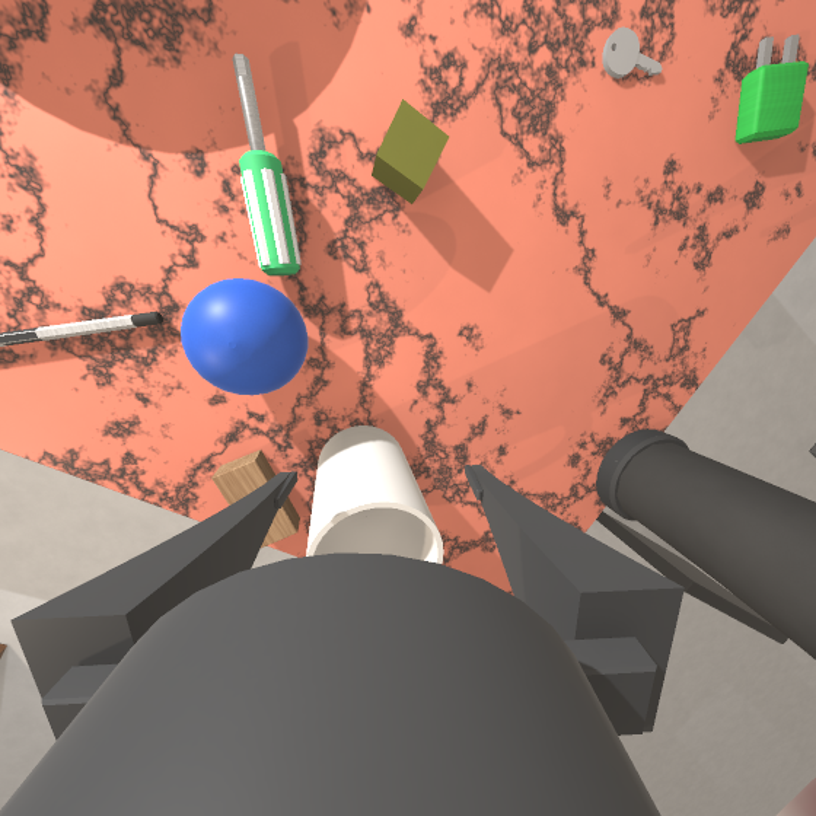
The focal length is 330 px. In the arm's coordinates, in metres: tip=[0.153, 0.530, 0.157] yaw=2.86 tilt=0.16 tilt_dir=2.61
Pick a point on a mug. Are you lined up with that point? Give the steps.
Mug: at (366, 484)
Spot straight below the gripper: (362, 398)
Error right in the picture ≈ -0.006 m
Error up in the picture ≈ -0.022 m
Picture right, in the arm's axes = (cos(yaw), sin(yaw)) = (cos(2.86), sin(2.86)) = (-0.961, 0.278)
Picture up, in the arm's axes = (-sin(yaw), cos(yaw)) = (-0.278, -0.961)
Move = error right × picture right + error up × picture up = -0.006 × (-0.961, 0.278) + (-0.022) × (-0.278, -0.961) = (0.012, 0.019) m
Target = tip + move = (0.153, 0.530) + (0.012, 0.019) = (0.165, 0.549) m
Length of the move = √(0.012² + 0.019²) = 0.022 m
Lined up (within 0.02 m)? 0.022 ≥ 0.02, so no
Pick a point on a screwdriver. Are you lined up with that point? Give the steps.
Screwdriver: at (265, 188)
Spot straight below the gripper: (362, 398)
Error right in the picture ≈ -0.047 m
Error up in the picture ≈ 0.131 m
Picture right, in the arm's axes = (cos(yaw), sin(yaw)) = (cos(2.86), sin(2.86)) = (-0.961, 0.278)
Picture up, in the arm's axes = (-sin(yaw), cos(yaw)) = (-0.278, -0.961)
Move = error right × picture right + error up × picture up = -0.047 × (-0.961, 0.278) + 0.131 × (-0.278, -0.961) = (0.009, -0.139) m
Target = tip + move = (0.153, 0.530) + (0.009, -0.139) = (0.162, 0.391) m
Length of the move = √(0.009² + (-0.139)²) = 0.139 m
Lined up (within 0.02 m)? 0.139 ≥ 0.02, so no
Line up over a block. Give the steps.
Block: at (246, 480)
Spot straight below the gripper: (362, 398)
Error right in the picture ≈ -0.085 m
Error up in the picture ≈ -0.048 m
Picture right, in the arm's axes = (cos(yaw), sin(yaw)) = (cos(2.86), sin(2.86)) = (-0.961, 0.278)
Picture up, in the arm's axes = (-sin(yaw), cos(yaw)) = (-0.278, -0.961)
Move = error right × picture right + error up × picture up = -0.085 × (-0.961, 0.278) + (-0.048) × (-0.278, -0.961) = (0.095, 0.022) m
Target = tip + move = (0.153, 0.530) + (0.095, 0.022) = (0.248, 0.552) m
Length of the move = √(0.095² + 0.022²) = 0.098 m
Lined up before moving (within 0.02 m)? 0.098 ≥ 0.02, so no
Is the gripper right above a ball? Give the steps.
Ball: at (244, 337)
Spot straight below the gripper: (362, 398)
Error right in the picture ≈ -0.060 m
Error up in the picture ≈ 0.053 m
Picture right, in the arm's axes = (cos(yaw), sin(yaw)) = (cos(2.86), sin(2.86)) = (-0.961, 0.278)
Picture up, in the arm's axes = (-sin(yaw), cos(yaw)) = (-0.278, -0.961)
Move = error right × picture right + error up × picture up = -0.060 × (-0.961, 0.278) + 0.053 × (-0.278, -0.961) = (0.043, -0.068) m
Target = tip + move = (0.153, 0.530) + (0.043, -0.068) = (0.196, 0.462) m
Length of the move = √(0.043² + (-0.068)²) = 0.080 m
Lined up (within 0.02 m)? 0.080 ≥ 0.02, so no
